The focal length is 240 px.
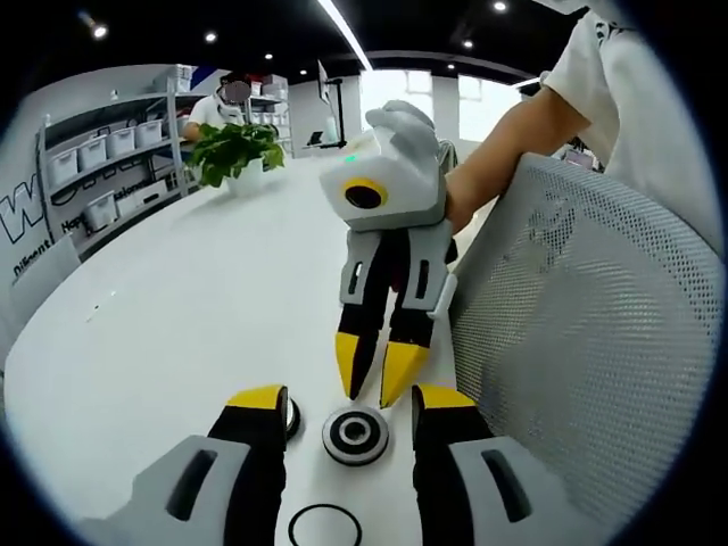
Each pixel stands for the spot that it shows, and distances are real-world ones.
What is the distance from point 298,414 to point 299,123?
5.698 metres

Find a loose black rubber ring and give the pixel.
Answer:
(325, 526)

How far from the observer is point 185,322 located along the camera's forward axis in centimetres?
23.8

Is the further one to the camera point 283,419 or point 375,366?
point 375,366

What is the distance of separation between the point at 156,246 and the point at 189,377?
0.506 m

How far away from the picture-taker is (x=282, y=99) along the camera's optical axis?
3.329 meters

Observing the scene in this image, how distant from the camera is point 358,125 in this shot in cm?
449.6

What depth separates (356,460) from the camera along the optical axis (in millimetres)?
116

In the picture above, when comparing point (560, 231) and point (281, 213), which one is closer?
point (560, 231)

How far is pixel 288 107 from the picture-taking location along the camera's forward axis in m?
3.612

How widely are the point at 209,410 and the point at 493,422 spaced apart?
9.04 inches

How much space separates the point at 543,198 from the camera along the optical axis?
6.58 inches

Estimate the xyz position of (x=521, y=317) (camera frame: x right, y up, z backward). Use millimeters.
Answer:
(133, -32, -165)

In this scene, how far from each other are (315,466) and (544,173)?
30.9cm

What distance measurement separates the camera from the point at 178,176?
5.799 feet

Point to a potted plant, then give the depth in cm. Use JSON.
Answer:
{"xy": [232, 149], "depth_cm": 62.6}

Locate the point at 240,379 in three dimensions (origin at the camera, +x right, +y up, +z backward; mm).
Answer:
(-105, -89, -180)

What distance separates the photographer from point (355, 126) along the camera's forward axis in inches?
177.79

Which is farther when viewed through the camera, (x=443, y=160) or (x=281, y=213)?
(x=443, y=160)
